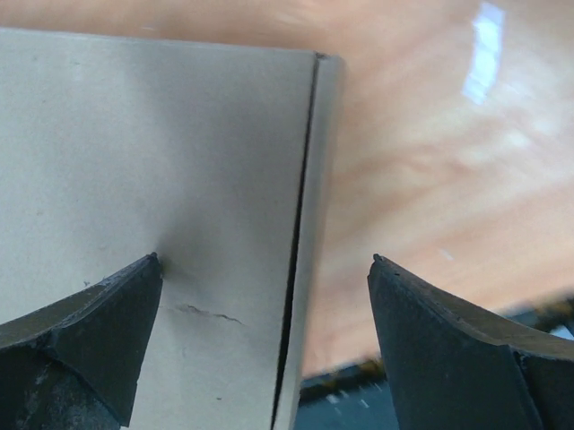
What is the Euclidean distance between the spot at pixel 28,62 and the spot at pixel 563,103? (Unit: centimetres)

20.6 cm

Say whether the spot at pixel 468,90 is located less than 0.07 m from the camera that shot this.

nope

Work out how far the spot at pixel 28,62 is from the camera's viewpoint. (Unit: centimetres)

14.1 cm

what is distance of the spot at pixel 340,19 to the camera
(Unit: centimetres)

16.0 cm

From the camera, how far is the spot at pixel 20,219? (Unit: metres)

0.158 m

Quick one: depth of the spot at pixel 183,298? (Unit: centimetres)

15.7 cm

